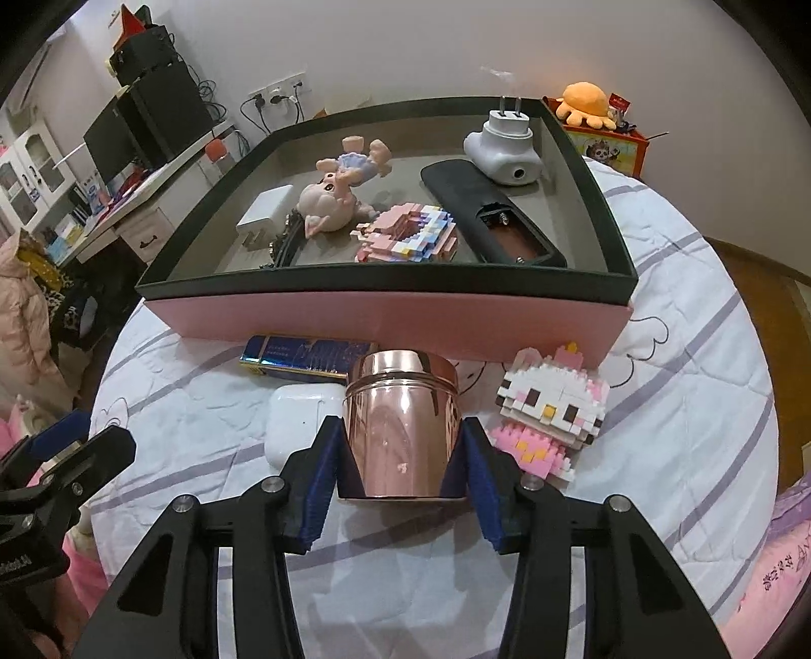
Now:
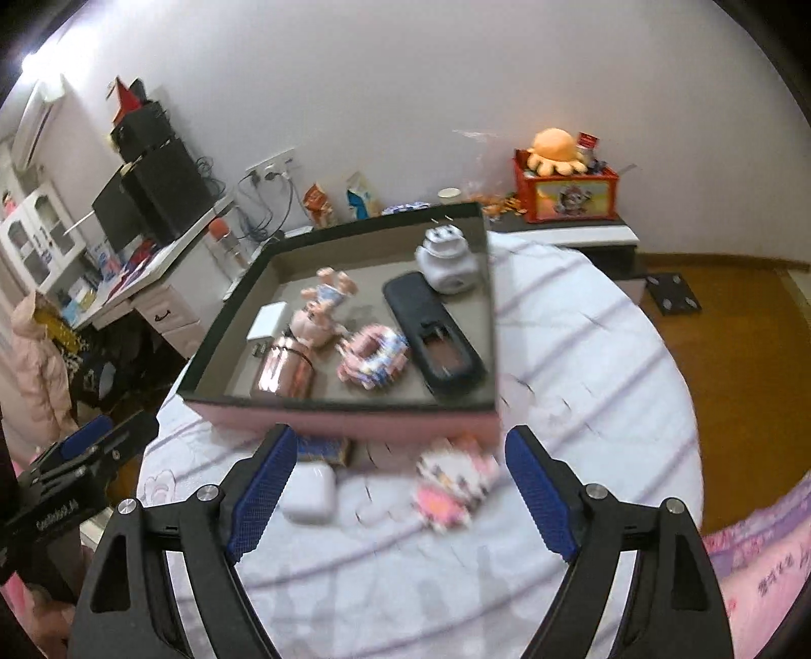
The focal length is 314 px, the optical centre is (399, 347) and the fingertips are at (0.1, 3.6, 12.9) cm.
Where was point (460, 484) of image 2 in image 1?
[570, 417]
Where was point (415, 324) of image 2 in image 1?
[469, 205]
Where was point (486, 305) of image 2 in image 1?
[556, 202]
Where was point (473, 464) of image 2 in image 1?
[585, 385]
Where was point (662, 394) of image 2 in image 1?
[747, 337]
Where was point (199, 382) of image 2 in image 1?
[171, 273]
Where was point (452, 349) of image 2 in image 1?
[519, 237]
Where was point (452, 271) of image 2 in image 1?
[516, 157]
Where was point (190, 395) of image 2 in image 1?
[158, 291]
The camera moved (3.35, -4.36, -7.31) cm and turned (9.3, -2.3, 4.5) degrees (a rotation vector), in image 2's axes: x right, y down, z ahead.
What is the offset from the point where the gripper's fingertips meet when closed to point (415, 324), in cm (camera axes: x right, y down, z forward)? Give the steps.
Match in image 1: (469, 205)
Lens distortion: too large to triangulate
Depth ≈ 26.3 cm
Right of the camera = (x - centre x) × depth / focal length = (415 - 399) × 26.3 / 314 = 1.3 cm
Down from the camera = (y - centre y) × depth / focal length = (324 - 347) × 26.3 / 314 = -1.9 cm
From the fingertips = (right, down, depth) - fingertips = (1.3, -1.9, 26.3) - (0.1, 3.6, 12.9) = (1.2, -5.5, 13.4) cm
Is that point where the fingertips would close? no
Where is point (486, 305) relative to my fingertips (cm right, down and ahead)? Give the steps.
Match in image 1: (556, 202)
Lens distortion: too large to triangulate
Depth ≈ 27.5 cm
Right of the camera ≈ 7.9 cm
Down from the camera ≈ -3.8 cm
From the fingertips = (right, down, depth) - fingertips = (7.9, -3.8, 27.5) - (0.1, 3.6, 12.9) = (7.8, -7.4, 14.6) cm
Is that point where the fingertips would close? no
